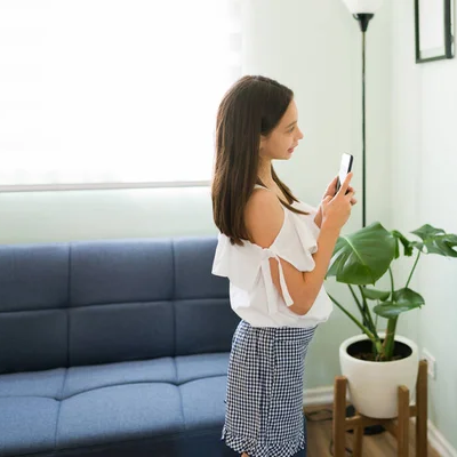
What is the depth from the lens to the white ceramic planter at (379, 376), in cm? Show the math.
Opposite edges: (366, 335), (366, 416)
Physical size parallel to the image plane ≈ 28.0 cm
Apparent size = 416 − 335 = 81 px
Focal length ≈ 690 px
Depth = focal length × physical size ÷ apparent size = 690 × 28.0 ÷ 81 = 238.5 cm
